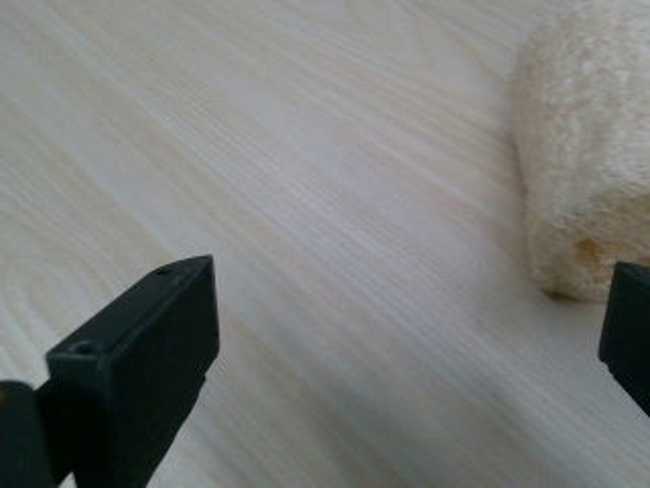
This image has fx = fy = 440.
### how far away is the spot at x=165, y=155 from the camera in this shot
17.0 cm

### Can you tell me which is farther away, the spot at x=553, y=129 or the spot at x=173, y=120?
the spot at x=173, y=120

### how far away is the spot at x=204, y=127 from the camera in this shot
17.5 cm

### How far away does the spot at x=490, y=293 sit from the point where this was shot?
13.5 cm

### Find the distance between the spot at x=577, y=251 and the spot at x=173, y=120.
15.0 cm

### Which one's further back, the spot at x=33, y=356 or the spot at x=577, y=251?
the spot at x=33, y=356

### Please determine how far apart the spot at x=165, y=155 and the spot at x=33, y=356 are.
7.8 cm

